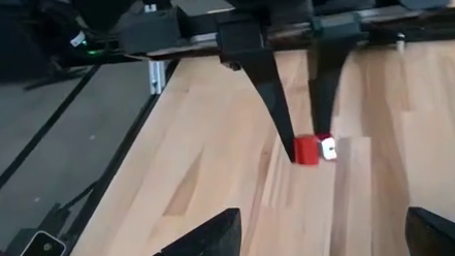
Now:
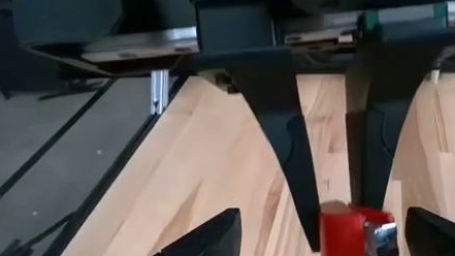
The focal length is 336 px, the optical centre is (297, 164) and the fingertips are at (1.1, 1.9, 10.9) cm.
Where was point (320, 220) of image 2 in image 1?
[294, 142]
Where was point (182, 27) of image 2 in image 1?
[204, 34]
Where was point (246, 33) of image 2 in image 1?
[246, 39]
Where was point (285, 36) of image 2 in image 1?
[268, 36]
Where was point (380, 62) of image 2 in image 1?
[322, 50]
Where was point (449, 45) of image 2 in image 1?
[358, 41]
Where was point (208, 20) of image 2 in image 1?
[225, 32]
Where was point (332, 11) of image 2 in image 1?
[294, 23]
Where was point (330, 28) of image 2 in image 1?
[295, 29]
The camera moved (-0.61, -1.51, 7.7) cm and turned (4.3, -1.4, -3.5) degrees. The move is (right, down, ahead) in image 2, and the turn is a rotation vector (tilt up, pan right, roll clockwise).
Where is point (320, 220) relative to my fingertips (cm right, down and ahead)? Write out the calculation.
Same point in image 1: (294, 142)
Lens distortion: small
With the camera's turn undone = (294, 142) rotated by (-4.3, 1.4, 3.5) degrees = (303, 167)
Shift in y = 167 - 220 = -53 px
Pixels from centre = 167 - 164 = 3 px
Depth = (focal length * move down - pixels from centre * move ahead) / shift = (336 * (-1.51) - 3 * 7.7) / (-53) = (-507.36 - 23.1) / (-53) = -530.46 / (-53) = 10.0 cm
Right of the camera = (x - centre x) * depth / focal length = (320 - 297) * 10.0 / 336 = 0.7 cm
Down from the camera = (y - centre y) * depth / focal length = (220 - 164) * 10.0 / 336 = 1.7 cm
Offset = (right, down, depth) - fingertips = (0.7, 1.7, 10.0) - (1.1, 1.9, 10.9) = (-0.4, -0.2, -0.9) cm
Would closing now pinch that exact spot? yes
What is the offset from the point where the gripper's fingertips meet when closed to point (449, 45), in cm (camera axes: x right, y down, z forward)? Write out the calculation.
Same point in image 1: (358, 41)
Lens distortion: small
With the camera's turn undone = (358, 41) rotated by (-4.3, 1.4, 3.5) degrees = (371, 72)
Shift in x = 371 - 449 = -78 px
Pixels from centre = 371 - 297 = 74 px
Depth = (focal length * move right - pixels from centre * move ahead) / shift = (336 * (-0.61) - 74 * 7.7) / (-78) = (-204.96 - 569.8) / (-78) = -774.76 / (-78) = 9.9 cm
Right of the camera = (x - centre x) * depth / focal length = (449 - 297) * 9.9 / 336 = 4.5 cm
Down from the camera = (y - centre y) * depth / focal length = (45 - 164) * 9.9 / 336 = -3.5 cm
Offset = (right, down, depth) - fingertips = (4.5, -3.5, 9.9) - (1.1, 1.9, 10.9) = (3.4, -5.4, -1.0) cm
Would closing now pinch that exact spot? no
